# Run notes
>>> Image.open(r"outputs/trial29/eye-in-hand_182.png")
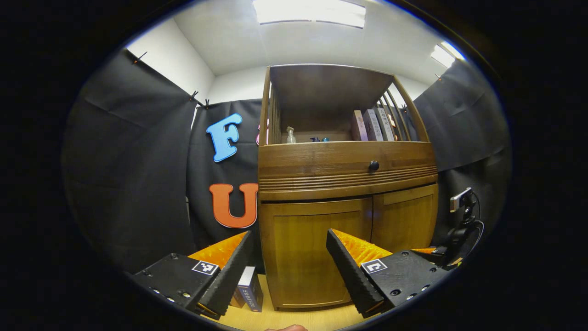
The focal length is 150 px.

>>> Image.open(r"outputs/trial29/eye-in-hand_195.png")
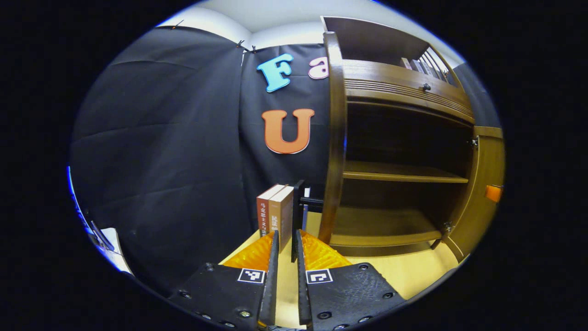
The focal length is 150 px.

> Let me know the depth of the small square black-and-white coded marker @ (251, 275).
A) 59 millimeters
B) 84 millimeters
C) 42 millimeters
A
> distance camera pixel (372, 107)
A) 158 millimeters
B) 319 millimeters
B
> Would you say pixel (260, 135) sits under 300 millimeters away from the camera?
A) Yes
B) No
B
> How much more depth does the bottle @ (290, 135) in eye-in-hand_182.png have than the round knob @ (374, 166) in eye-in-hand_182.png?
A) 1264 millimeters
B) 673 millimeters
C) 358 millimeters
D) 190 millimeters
C
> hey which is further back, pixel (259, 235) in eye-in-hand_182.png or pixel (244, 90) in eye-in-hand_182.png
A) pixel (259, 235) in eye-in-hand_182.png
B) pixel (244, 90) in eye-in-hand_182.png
B
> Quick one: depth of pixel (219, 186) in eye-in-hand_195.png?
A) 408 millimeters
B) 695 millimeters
B
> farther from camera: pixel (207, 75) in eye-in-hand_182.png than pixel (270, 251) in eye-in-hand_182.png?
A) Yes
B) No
A
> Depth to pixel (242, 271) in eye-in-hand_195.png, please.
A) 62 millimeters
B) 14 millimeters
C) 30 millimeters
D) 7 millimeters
A
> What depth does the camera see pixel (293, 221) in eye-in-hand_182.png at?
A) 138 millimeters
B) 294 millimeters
B
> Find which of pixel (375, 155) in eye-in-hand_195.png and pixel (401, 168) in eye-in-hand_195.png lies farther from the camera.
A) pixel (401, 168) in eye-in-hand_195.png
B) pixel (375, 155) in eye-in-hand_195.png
B
